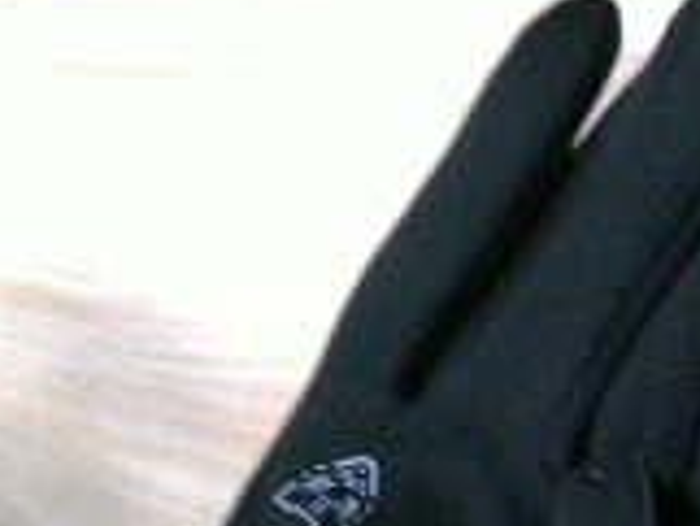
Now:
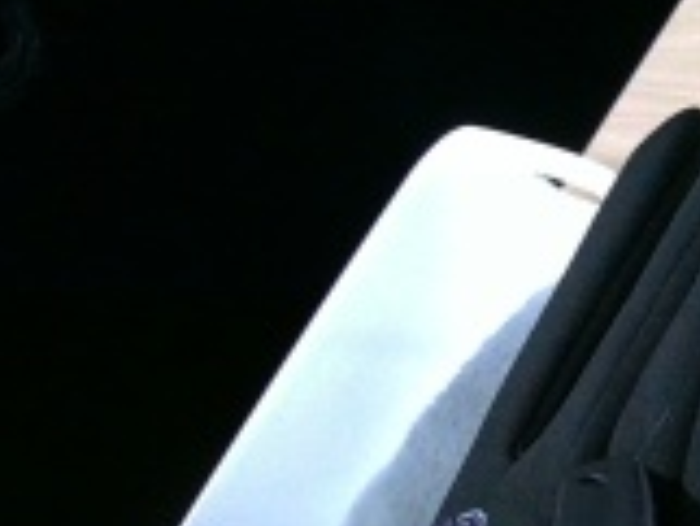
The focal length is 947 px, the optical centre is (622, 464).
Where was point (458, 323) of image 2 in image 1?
out of view
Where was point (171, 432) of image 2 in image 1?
out of view
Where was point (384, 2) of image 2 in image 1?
out of view
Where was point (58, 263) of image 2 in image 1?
out of view
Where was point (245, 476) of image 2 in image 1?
out of view
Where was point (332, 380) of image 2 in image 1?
out of view
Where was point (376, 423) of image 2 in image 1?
out of view
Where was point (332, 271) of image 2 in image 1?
out of view
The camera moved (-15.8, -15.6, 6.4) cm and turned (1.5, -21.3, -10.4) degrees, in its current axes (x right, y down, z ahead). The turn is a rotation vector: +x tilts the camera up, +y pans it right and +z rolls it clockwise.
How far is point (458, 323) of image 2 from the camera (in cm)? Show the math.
In image 1: out of view, so can't triangulate
Depth ≈ 48.9 cm
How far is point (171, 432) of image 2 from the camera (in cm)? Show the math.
In image 1: out of view, so can't triangulate
Depth ≈ 103.5 cm
